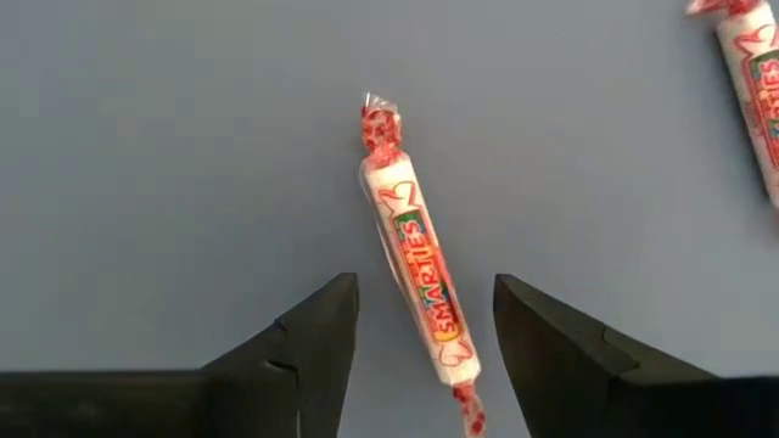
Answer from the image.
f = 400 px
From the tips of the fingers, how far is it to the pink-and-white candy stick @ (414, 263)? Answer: I estimate 12 mm.
